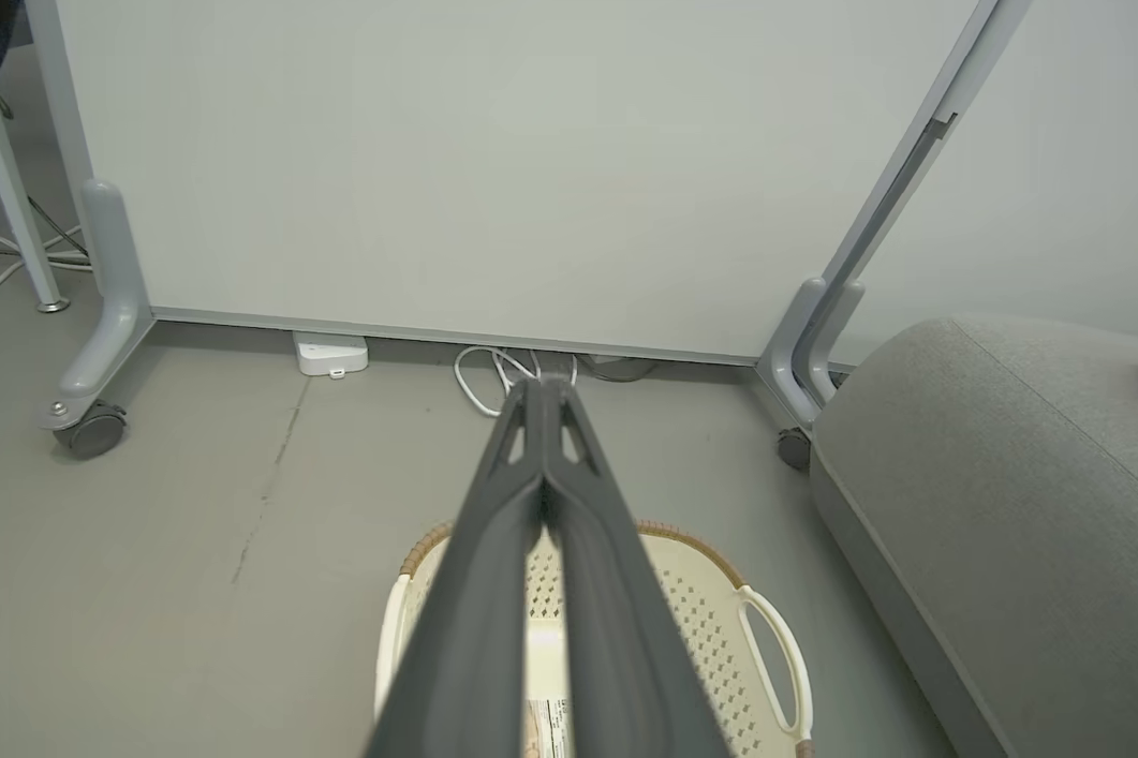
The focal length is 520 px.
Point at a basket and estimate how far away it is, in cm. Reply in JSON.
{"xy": [708, 591], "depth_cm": 46.3}
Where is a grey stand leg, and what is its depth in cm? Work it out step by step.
Pixel: (78, 417)
Endpoints: (79, 455), (126, 212)
Span in the image = √((126 - 79)² + (455 - 212)²) = 248 px
Physical span ≈ 28.1 cm
Depth = focal length × physical span / span in the image = 520 × 28.1 / 248 = 58.9 cm
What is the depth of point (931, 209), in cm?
75.5
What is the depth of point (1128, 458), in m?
0.383
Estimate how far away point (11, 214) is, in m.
0.658
